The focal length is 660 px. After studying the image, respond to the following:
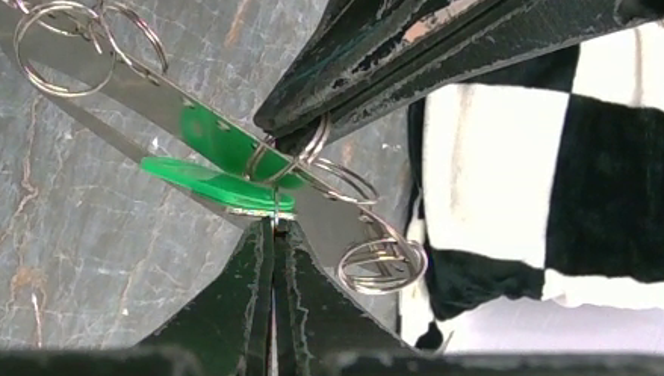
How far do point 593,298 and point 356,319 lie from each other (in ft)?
1.98

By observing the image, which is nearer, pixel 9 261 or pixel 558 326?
pixel 9 261

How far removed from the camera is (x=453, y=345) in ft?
2.77

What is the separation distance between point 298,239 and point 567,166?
0.48 metres

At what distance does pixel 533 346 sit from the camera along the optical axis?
808 millimetres

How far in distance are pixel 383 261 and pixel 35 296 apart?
0.25m

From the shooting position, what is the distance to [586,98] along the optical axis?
1.810ft

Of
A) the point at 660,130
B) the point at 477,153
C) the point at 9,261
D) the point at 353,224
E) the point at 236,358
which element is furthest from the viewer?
the point at 477,153

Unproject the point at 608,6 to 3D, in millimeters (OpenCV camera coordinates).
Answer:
(51, -33, 122)

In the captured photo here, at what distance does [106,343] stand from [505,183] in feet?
1.18

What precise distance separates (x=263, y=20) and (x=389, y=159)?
213 millimetres

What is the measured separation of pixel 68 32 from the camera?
0.511 feet

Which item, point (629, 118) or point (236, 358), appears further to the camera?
point (629, 118)

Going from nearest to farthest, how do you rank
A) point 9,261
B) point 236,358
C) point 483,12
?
point 236,358
point 483,12
point 9,261

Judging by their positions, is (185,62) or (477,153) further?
(477,153)

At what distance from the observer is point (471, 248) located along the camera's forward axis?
0.62 meters

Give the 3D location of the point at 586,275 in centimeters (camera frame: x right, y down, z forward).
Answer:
(22.5, 7.7, 60.3)

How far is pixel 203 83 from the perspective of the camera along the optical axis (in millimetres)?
401

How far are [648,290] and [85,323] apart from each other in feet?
1.60

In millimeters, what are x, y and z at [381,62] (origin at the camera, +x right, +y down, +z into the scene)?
(10, -26, 135)

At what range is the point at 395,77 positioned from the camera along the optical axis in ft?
0.45

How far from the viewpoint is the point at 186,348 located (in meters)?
0.08

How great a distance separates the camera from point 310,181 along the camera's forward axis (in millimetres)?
155
